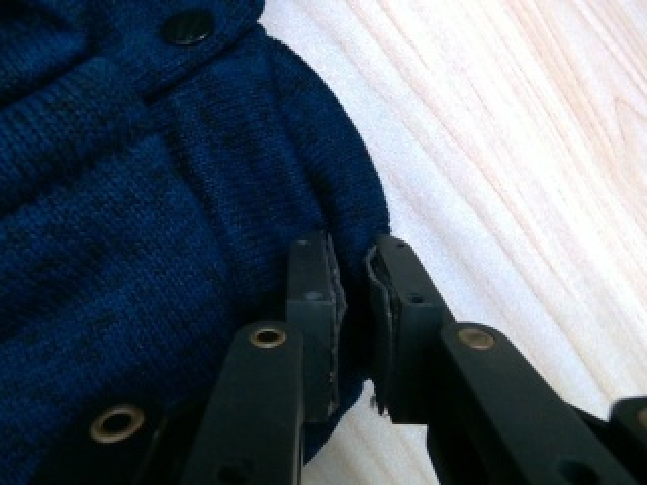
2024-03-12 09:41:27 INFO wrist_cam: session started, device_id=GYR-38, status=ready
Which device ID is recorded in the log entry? The device ID recorded in the log entry is GYR-38.
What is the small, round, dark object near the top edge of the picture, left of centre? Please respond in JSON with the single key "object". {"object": "button"}
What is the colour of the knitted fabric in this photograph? Dark blue
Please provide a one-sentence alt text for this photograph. A black two-fingered gripper is positioned at the edge of a dark blue knitted garment on a light wood-grain surface.
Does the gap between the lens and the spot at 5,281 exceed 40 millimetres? yes
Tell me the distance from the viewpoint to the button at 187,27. 94 millimetres
